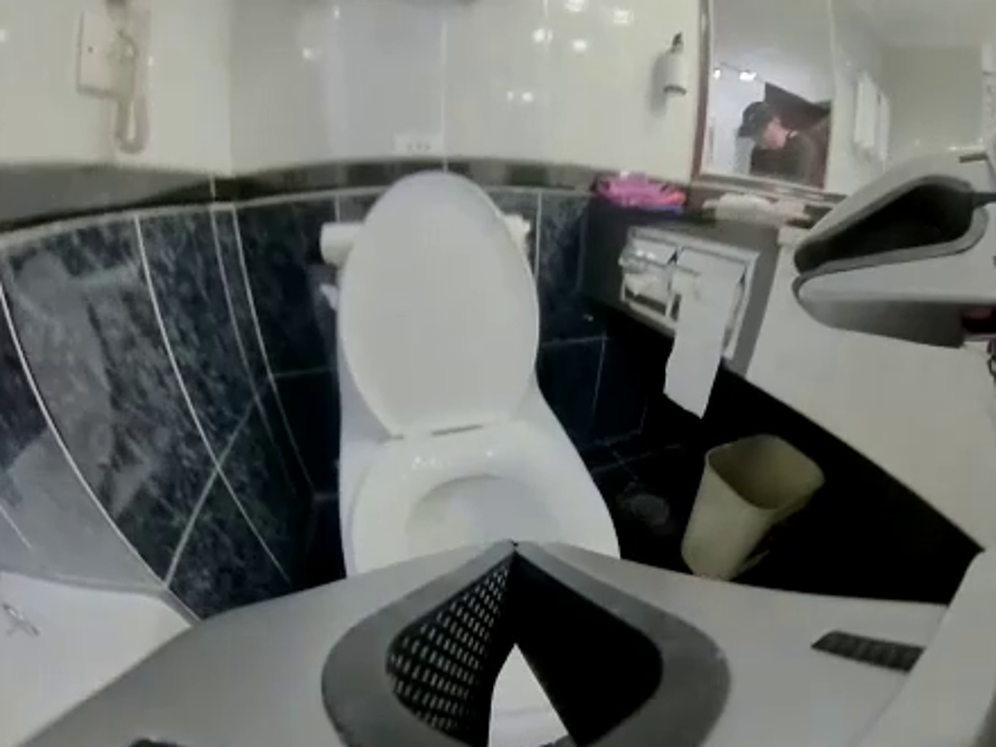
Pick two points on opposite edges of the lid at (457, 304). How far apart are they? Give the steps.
True size ~ 35.1 cm
Edges: (340, 304), (537, 304)
Size in pixels = 537 - 340 = 197 px
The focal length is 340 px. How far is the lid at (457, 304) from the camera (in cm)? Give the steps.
Distance from the camera = focal length * true size / size in pixels = 340 * 35.1 / 197 = 60.6 cm
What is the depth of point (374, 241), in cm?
52.8
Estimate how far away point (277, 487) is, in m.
0.691
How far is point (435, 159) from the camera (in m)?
0.672
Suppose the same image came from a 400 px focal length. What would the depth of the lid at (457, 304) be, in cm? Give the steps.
Distance from the camera = focal length * true size / size in pixels = 400 * 35.1 / 197 = 71.3 cm
